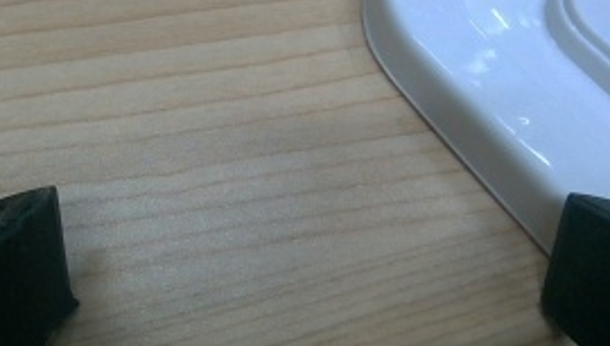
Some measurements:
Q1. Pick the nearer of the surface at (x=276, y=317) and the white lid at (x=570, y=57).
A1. The surface at (x=276, y=317) is closer to the camera.

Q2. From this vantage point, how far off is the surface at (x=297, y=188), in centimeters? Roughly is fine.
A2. Estimated at 11 cm.

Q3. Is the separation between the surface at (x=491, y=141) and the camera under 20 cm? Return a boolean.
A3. True

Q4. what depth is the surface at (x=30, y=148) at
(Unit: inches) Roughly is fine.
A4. Roughly 4 in.

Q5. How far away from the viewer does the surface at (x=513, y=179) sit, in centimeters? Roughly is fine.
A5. Approximately 11 cm.

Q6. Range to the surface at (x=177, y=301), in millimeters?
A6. It's 96 mm away.

